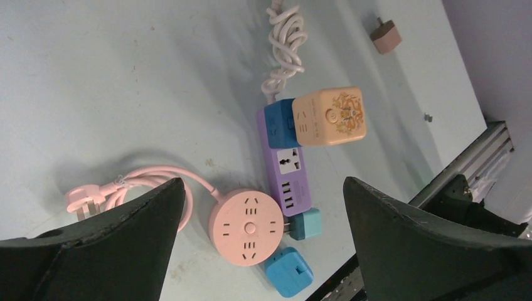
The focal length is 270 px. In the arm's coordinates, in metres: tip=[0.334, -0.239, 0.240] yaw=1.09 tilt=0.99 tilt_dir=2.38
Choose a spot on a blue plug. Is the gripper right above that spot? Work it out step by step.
Blue plug: at (288, 272)
Going straight down, the gripper lands at: (197, 172)
Error right in the picture ≈ 0.125 m
Error up in the picture ≈ -0.145 m
Picture right, in the arm's axes = (cos(yaw), sin(yaw)) = (cos(1.09), sin(1.09)) = (0.462, 0.887)
Picture up, in the arm's axes = (-sin(yaw), cos(yaw)) = (-0.887, 0.462)
Move = error right × picture right + error up × picture up = 0.125 × (0.462, 0.887) + (-0.145) × (-0.887, 0.462) = (0.186, 0.044) m
Goal = tip + move = (0.334, -0.239) + (0.186, 0.044) = (0.520, -0.195) m
Length of the move = √(0.186² + 0.044²) = 0.191 m
Lined up (within 0.02 m)? 0.191 ≥ 0.02, so no
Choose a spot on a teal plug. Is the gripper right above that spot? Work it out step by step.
Teal plug: at (304, 224)
Going straight down, the gripper lands at: (197, 172)
Error right in the picture ≈ 0.151 m
Error up in the picture ≈ -0.077 m
Picture right, in the arm's axes = (cos(yaw), sin(yaw)) = (cos(1.09), sin(1.09)) = (0.462, 0.887)
Picture up, in the arm's axes = (-sin(yaw), cos(yaw)) = (-0.887, 0.462)
Move = error right × picture right + error up × picture up = 0.151 × (0.462, 0.887) + (-0.077) × (-0.887, 0.462) = (0.138, 0.098) m
Goal = tip + move = (0.334, -0.239) + (0.138, 0.098) = (0.472, -0.141) m
Length of the move = √(0.138² + 0.098²) = 0.169 m
Lined up (within 0.02 m)? 0.169 ≥ 0.02, so no
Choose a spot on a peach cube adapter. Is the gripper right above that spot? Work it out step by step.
Peach cube adapter: at (330, 115)
Going straight down, the gripper lands at: (197, 172)
Error right in the picture ≈ 0.103 m
Error up in the picture ≈ 0.058 m
Picture right, in the arm's axes = (cos(yaw), sin(yaw)) = (cos(1.09), sin(1.09)) = (0.462, 0.887)
Picture up, in the arm's axes = (-sin(yaw), cos(yaw)) = (-0.887, 0.462)
Move = error right × picture right + error up × picture up = 0.103 × (0.462, 0.887) + 0.058 × (-0.887, 0.462) = (-0.004, 0.118) m
Goal = tip + move = (0.334, -0.239) + (-0.004, 0.118) = (0.330, -0.121) m
Length of the move = √((-0.004)² + 0.118²) = 0.118 m
Lined up (within 0.02 m)? 0.118 ≥ 0.02, so no
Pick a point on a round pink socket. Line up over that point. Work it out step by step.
Round pink socket: at (249, 227)
Going straight down, the gripper lands at: (197, 172)
Error right in the picture ≈ 0.064 m
Error up in the picture ≈ -0.073 m
Picture right, in the arm's axes = (cos(yaw), sin(yaw)) = (cos(1.09), sin(1.09)) = (0.462, 0.887)
Picture up, in the arm's axes = (-sin(yaw), cos(yaw)) = (-0.887, 0.462)
Move = error right × picture right + error up × picture up = 0.064 × (0.462, 0.887) + (-0.073) × (-0.887, 0.462) = (0.094, 0.023) m
Goal = tip + move = (0.334, -0.239) + (0.094, 0.023) = (0.428, -0.216) m
Length of the move = √(0.094² + 0.023²) = 0.097 m
Lined up to begin with (within 0.02 m)? 0.097 ≥ 0.02, so no
